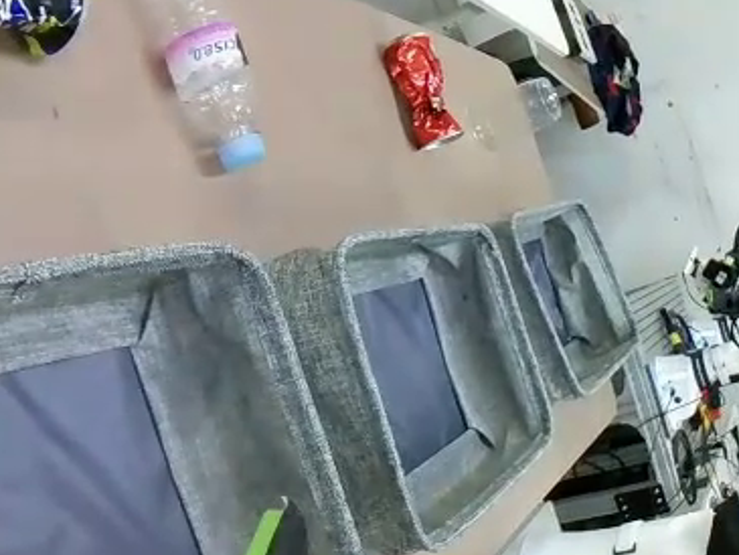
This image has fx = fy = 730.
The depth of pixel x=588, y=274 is 983mm.
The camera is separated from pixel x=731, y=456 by 2404mm.
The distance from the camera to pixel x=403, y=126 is 786mm.
